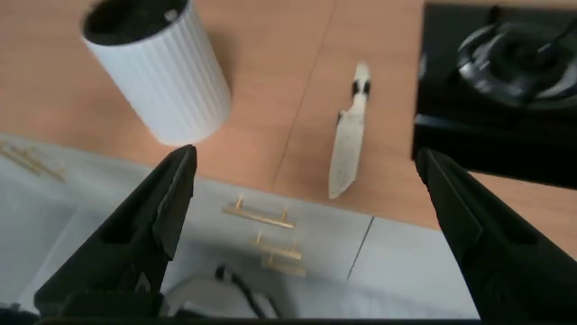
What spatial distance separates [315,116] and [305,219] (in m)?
0.182

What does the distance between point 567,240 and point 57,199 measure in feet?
5.309

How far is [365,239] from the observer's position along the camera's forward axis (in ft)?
1.760

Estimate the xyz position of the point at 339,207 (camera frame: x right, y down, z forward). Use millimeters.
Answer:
(75, 63, 416)

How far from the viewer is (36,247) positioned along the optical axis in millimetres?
1223

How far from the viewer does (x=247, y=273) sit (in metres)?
1.153

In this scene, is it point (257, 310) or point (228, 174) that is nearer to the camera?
point (228, 174)

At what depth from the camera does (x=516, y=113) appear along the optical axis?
18.00 inches

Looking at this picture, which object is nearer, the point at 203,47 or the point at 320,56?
the point at 203,47

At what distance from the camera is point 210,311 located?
1063 millimetres

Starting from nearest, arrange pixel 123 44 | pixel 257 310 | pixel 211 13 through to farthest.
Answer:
pixel 123 44 < pixel 211 13 < pixel 257 310

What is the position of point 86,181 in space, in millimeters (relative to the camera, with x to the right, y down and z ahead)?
(-560, 50, 810)

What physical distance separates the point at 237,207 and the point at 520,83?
53.3 cm

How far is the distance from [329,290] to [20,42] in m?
1.172

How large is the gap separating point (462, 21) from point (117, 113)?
69.7 centimetres

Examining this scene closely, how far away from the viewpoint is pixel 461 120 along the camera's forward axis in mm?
462

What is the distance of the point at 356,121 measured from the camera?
0.466 m

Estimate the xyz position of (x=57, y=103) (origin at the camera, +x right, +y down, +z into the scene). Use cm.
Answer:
(-46.3, -12.1, 58.4)

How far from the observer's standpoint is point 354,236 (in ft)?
1.766

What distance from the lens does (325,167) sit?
1.467ft

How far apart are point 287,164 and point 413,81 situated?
273 mm

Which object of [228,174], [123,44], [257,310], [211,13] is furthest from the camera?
[257,310]

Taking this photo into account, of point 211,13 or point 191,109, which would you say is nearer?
point 191,109
